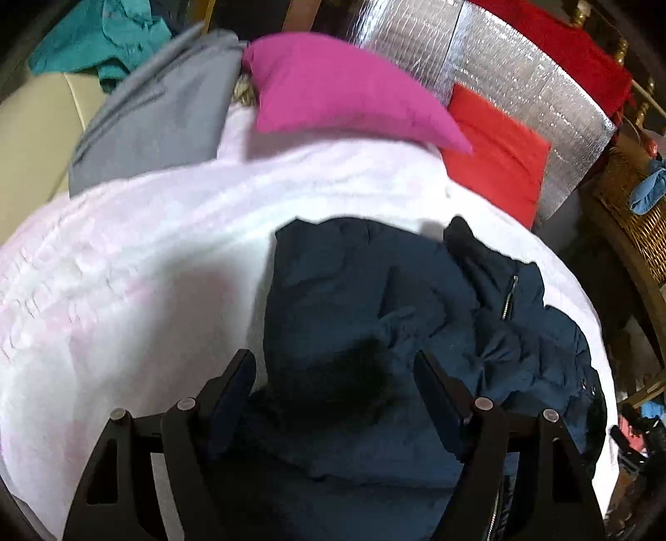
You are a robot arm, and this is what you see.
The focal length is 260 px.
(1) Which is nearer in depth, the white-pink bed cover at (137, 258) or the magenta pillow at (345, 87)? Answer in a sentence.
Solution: Between the white-pink bed cover at (137, 258) and the magenta pillow at (345, 87), the lens is nearest to the white-pink bed cover.
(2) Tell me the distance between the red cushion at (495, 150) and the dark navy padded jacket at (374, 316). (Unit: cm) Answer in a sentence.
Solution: The distance of the red cushion at (495, 150) from the dark navy padded jacket at (374, 316) is about 68.1cm.
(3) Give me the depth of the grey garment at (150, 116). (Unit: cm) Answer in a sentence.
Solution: In this image, the depth of the grey garment at (150, 116) is roughly 23.9cm.
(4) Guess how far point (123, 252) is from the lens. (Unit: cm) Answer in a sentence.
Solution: Point (123, 252) has a depth from the camera of 18.4cm.
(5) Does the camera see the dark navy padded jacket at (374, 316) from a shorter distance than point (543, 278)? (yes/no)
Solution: Yes.
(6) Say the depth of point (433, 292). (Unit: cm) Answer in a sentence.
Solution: In camera coordinates, point (433, 292) has a depth of 19.7cm.
